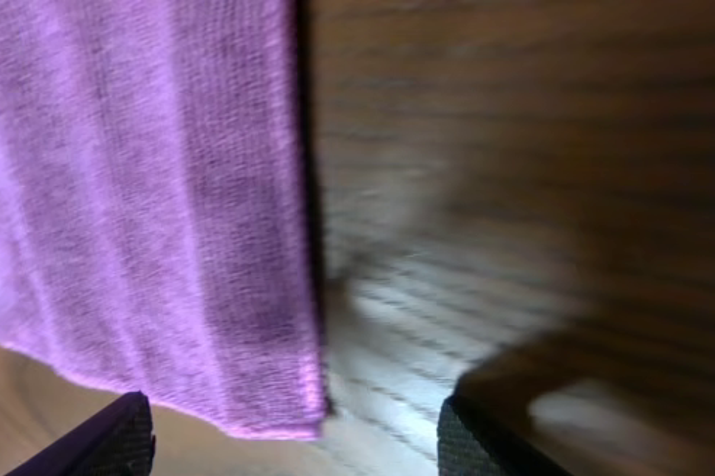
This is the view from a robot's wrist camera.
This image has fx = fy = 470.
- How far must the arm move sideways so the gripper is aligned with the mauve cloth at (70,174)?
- 6.9 cm left, roughly.
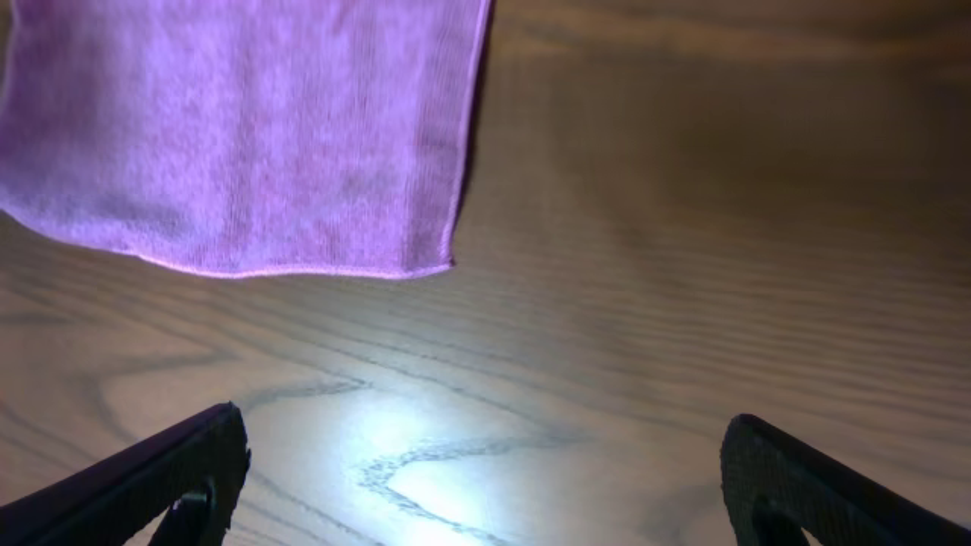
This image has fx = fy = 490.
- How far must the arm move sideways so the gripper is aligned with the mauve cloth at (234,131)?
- 13.9 cm left, roughly.
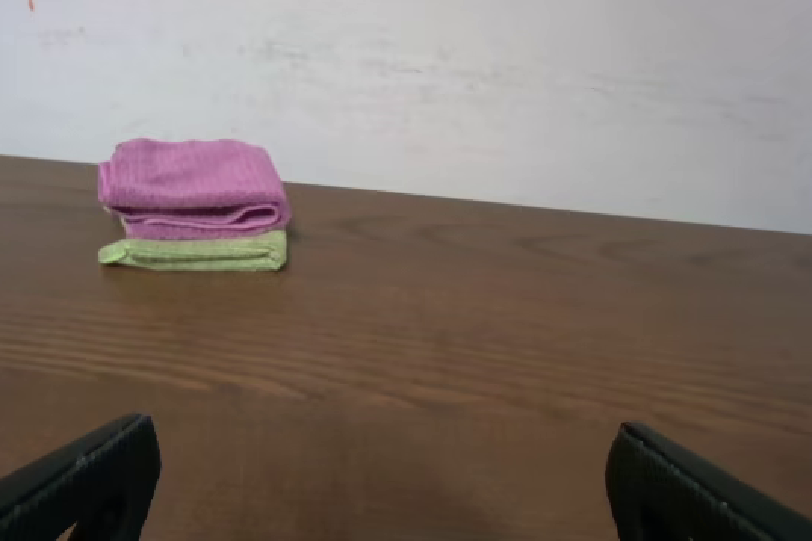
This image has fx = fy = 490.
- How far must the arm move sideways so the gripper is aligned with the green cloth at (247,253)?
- 11.6 cm left, roughly.
